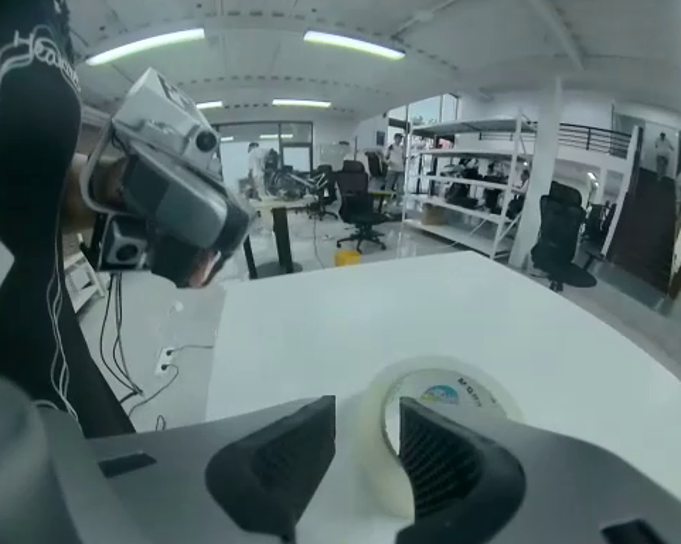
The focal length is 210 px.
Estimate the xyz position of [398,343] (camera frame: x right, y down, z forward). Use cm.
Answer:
(6.7, 8.4, 23.4)

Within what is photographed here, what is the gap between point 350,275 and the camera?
1.257 feet

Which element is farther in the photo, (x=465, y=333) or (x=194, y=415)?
(x=194, y=415)

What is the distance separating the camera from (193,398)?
1016 mm

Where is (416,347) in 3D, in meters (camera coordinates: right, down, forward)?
(0.088, 0.087, 0.226)

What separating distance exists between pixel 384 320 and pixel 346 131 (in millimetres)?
6011

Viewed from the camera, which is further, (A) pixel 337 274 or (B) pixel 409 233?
(B) pixel 409 233

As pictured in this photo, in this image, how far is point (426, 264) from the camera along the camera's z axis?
0.423 m

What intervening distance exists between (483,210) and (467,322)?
9.905 ft

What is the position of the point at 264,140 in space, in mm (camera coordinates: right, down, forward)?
(-1899, -3186, 4774)

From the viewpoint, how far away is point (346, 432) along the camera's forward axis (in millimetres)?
145

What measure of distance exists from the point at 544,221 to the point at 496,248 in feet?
3.427

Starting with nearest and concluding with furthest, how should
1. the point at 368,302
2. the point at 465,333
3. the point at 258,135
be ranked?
the point at 465,333
the point at 368,302
the point at 258,135

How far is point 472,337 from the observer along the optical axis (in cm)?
23.2

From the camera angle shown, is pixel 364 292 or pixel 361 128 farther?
pixel 361 128

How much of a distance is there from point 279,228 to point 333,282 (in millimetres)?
1586

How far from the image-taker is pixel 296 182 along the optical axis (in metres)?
1.684

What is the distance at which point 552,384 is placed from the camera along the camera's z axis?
0.485ft

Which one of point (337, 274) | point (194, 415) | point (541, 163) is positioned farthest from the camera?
point (541, 163)

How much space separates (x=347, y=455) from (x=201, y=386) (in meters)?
1.408

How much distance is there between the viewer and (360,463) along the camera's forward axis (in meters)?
0.120

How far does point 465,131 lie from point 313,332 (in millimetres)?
3592

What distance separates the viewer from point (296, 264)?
2414mm
